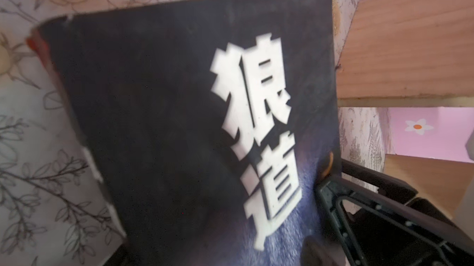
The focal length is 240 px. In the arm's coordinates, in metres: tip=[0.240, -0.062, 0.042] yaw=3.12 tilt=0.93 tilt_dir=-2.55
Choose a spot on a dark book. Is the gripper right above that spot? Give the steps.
Dark book: pixel (197, 86)
Going straight down, the gripper lands at: (214, 248)
Error right in the image ≈ -0.012 m
Error up in the image ≈ 0.060 m
Image right, in the arm's axes = (cos(yaw), sin(yaw)) = (cos(3.12), sin(3.12)) = (-1.000, 0.022)
Image up, in the arm's axes = (-sin(yaw), cos(yaw)) = (-0.022, -1.000)
Move = error right · image right + error up · image up = -0.012 · (-1.000, 0.022) + 0.060 · (-0.022, -1.000) = (0.011, -0.060) m
New position = tip + move = (0.240, -0.062) + (0.011, -0.060) = (0.251, -0.122) m
Length of the move = √(0.011² + (-0.060)²) = 0.061 m
Lined up (within 0.02 m)? 0.061 ≥ 0.02, so no
